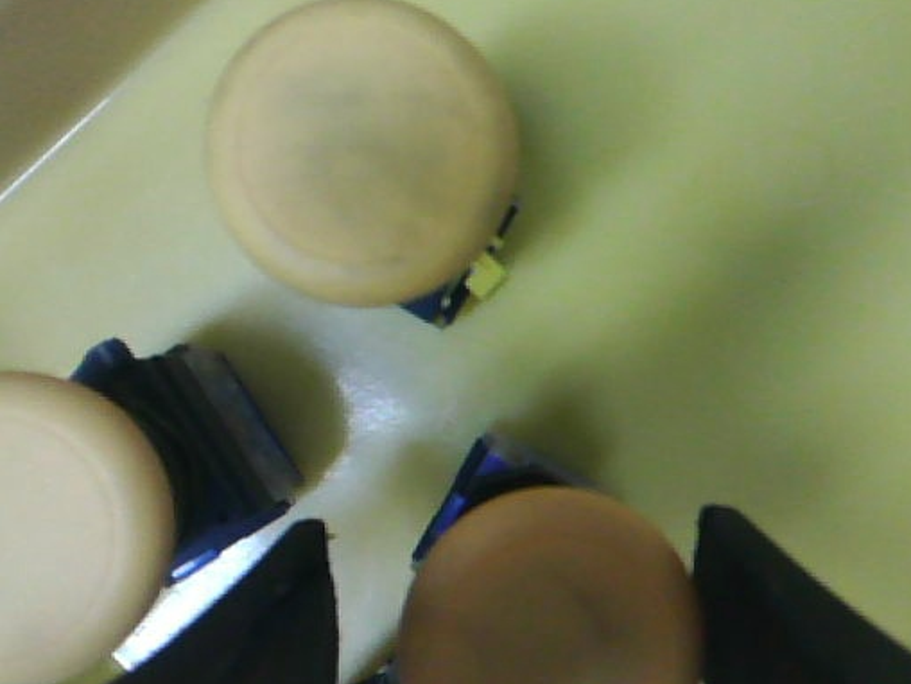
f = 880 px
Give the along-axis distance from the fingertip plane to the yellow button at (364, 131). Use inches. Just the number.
0.5

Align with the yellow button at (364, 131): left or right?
left

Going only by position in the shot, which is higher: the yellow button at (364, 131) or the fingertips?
the yellow button at (364, 131)

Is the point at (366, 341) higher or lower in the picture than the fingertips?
higher

